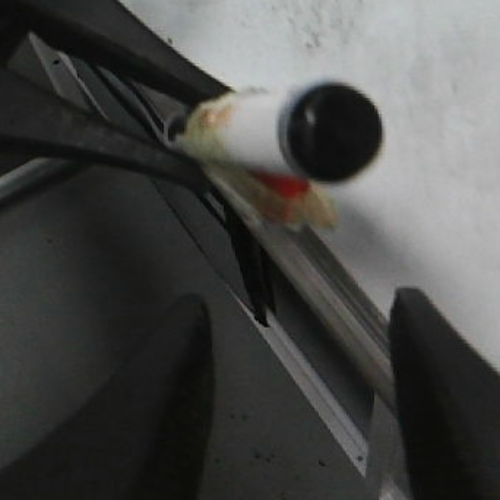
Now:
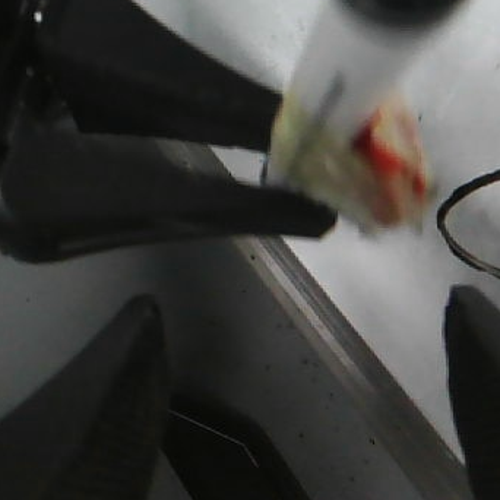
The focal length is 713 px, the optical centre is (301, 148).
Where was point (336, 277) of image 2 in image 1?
hidden
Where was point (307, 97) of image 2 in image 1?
moved
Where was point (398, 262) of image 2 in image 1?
hidden
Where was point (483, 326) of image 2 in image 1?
on the gripper
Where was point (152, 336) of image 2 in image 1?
on the gripper
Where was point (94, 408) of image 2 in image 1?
on the gripper
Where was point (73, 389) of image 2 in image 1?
on the gripper
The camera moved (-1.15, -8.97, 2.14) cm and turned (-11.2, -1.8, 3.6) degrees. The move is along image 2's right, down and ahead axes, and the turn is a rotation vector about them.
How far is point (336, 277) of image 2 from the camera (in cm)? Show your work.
Same point in image 1: hidden, so can't triangulate
Depth by eye ≈ 24.9 cm
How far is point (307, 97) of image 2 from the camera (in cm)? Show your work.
Same point in image 1: it moved, so can't triangulate
Depth by eye ≈ 14.1 cm
